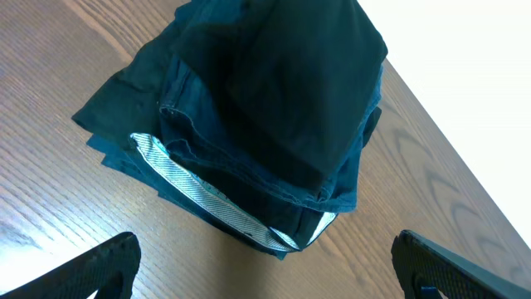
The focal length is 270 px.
Operator question: how far should I jog the arm left/right and up/down to center on the dark fabric at (286,63), in centimetres? Roughly is fine. Don't use digits. right two centimetres, up four centimetres
